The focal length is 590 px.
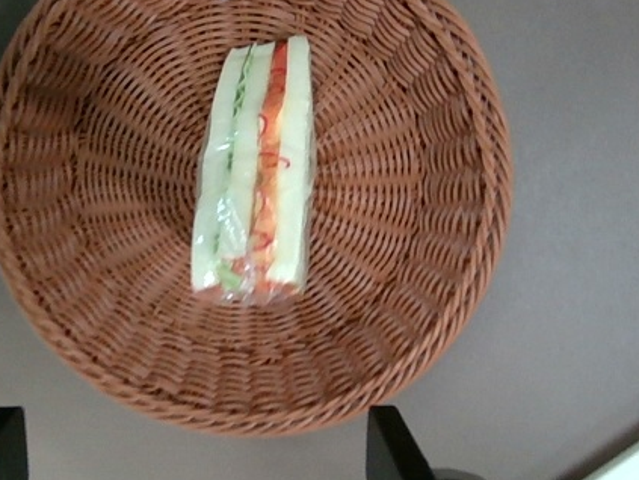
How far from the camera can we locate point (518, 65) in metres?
0.360

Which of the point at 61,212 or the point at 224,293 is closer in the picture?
the point at 224,293

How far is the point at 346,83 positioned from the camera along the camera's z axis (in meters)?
0.344

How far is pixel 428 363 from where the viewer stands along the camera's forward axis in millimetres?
341

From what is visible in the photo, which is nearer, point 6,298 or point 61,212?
point 61,212

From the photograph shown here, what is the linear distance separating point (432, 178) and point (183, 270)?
0.544 feet

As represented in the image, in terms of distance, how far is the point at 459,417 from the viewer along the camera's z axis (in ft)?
1.362

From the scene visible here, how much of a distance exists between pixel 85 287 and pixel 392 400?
0.220 m

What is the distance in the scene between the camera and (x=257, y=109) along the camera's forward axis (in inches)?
11.48

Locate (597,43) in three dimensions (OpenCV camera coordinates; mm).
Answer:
(164, -117, 358)

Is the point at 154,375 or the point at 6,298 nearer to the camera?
the point at 154,375

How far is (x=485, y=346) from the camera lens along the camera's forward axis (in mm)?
403

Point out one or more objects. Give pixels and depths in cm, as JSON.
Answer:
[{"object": "sandwich", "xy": [253, 171], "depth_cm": 27.1}, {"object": "basket", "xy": [420, 237], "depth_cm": 36.6}]

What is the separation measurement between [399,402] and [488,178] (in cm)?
17.6

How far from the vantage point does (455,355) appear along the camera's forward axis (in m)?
0.404

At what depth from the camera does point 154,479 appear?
0.425m

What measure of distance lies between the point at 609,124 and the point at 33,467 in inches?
18.12

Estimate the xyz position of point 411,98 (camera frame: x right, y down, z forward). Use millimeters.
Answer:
(53, -82, 346)
